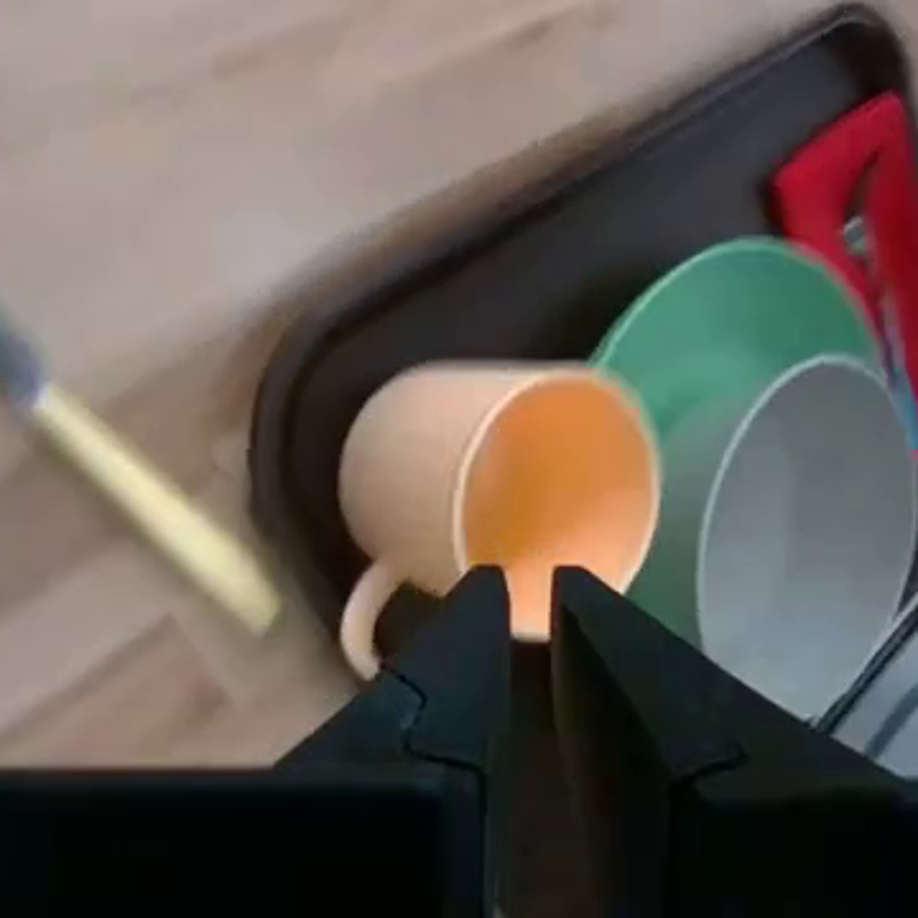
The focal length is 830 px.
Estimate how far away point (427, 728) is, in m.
0.065
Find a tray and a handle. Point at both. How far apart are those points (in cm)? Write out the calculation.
Tray: pixel (516, 291), depth: about 35.2 cm
Handle: pixel (187, 536), depth: about 27.6 cm
Offset in the image plane: about 15.1 cm
Depth offset = 35.2 - 27.6 = 7.6 cm
Straight-line distance = sqrt(offset in the image plane^2 + depth offset^2) = sqrt(15.1^2 + 7.6^2) = 16.9 cm
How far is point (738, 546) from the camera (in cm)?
44.2
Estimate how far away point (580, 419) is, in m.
0.282
